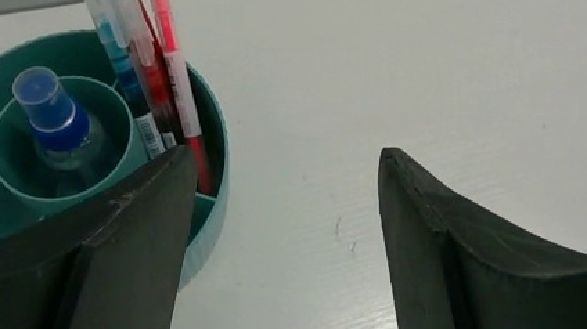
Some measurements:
What's the sideways correction so the jaws line up with the pen at column 177, row 68 in centimeters?
6.0 cm left

